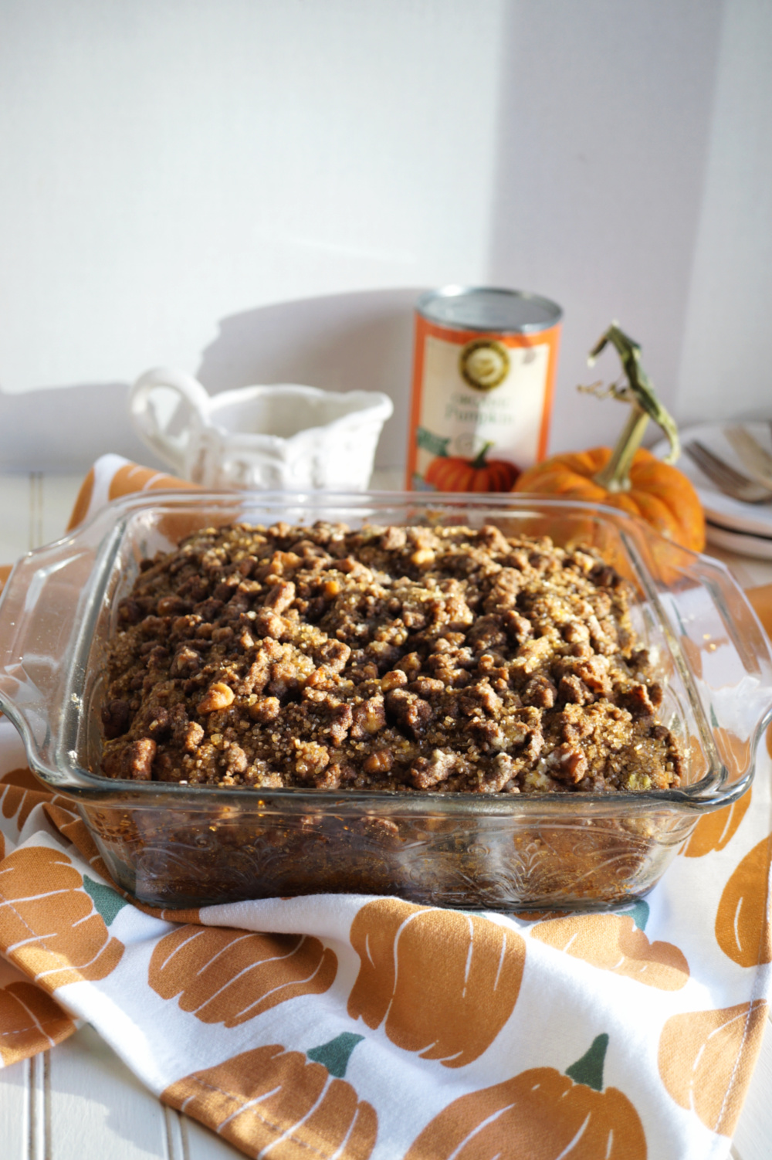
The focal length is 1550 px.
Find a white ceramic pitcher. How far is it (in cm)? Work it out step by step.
Position in the image: (261, 432)
Opposite edges: (131, 418), (374, 446)
Size in pixels = √((374 - 131)² + (446 - 418)²) = 245 px
Physical size ≈ 12.1 cm
Distance = focal length × physical size / size in pixels = 1550 × 12.1 / 245 = 76.6 cm
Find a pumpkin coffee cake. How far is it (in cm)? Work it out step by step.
Position in the image: (385, 666)
Opposite edges: (111, 652), (658, 684)
Size in pixels = √((658 - 111)² + (684 - 652)²) = 548 px
Physical size ≈ 21.0 cm
Distance = focal length × physical size / size in pixels = 1550 × 21.0 / 548 = 59.4 cm
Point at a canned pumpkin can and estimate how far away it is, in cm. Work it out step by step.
Position in the image: (480, 386)
Opposite edges: (459, 491), (499, 289)
Size in pixels = √((499 - 459)² + (491 - 289)²) = 206 px
Physical size ≈ 10.5 cm
Distance = focal length × physical size / size in pixels = 1550 × 10.5 / 206 = 79.0 cm
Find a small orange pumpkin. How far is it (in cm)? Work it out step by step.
Position in the image: (628, 463)
Opposite edges: (591, 351), (695, 551)
Size in pixels = √((695 - 591)² + (551 - 351)²) = 225 px
Physical size ≈ 11.4 cm
Distance = focal length × physical size / size in pixels = 1550 × 11.4 / 225 = 78.5 cm
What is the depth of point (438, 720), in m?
0.576
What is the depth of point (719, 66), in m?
0.811
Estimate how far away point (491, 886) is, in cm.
57.3
